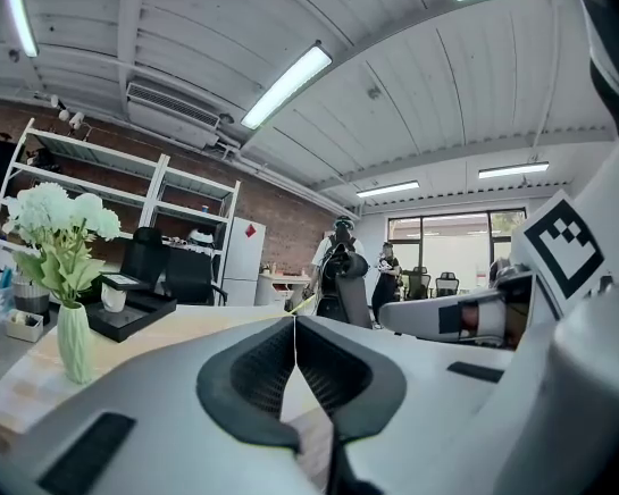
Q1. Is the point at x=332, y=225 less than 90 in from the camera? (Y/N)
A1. N

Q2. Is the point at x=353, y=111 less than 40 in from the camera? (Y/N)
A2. N

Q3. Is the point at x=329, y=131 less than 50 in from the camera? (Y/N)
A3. N

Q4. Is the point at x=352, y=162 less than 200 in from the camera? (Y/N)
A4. Y

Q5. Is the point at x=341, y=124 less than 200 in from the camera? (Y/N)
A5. Y

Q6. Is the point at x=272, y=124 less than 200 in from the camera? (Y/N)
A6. Y

